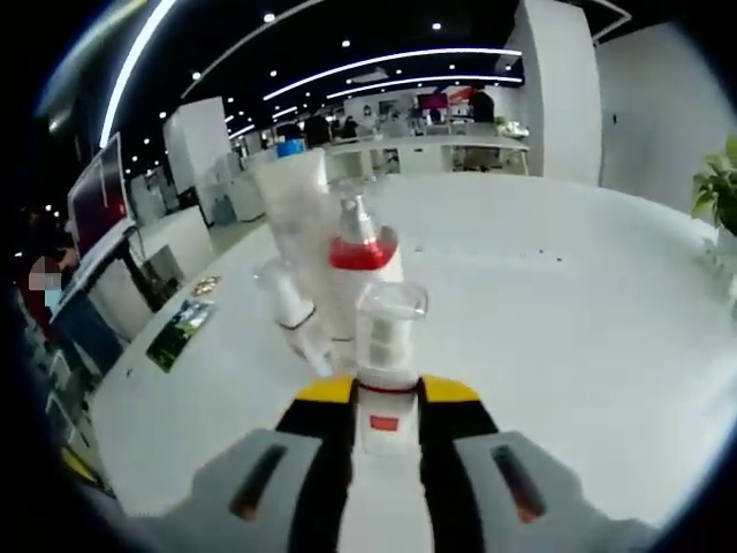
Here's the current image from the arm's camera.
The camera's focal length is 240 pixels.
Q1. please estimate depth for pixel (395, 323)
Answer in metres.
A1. 0.088

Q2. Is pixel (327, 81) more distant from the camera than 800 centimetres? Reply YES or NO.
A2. NO.

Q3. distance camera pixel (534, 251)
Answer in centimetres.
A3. 33.5

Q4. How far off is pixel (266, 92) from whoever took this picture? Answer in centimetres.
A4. 377.8

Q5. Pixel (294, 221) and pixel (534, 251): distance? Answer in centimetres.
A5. 35.4

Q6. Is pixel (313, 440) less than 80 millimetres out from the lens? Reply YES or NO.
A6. YES.

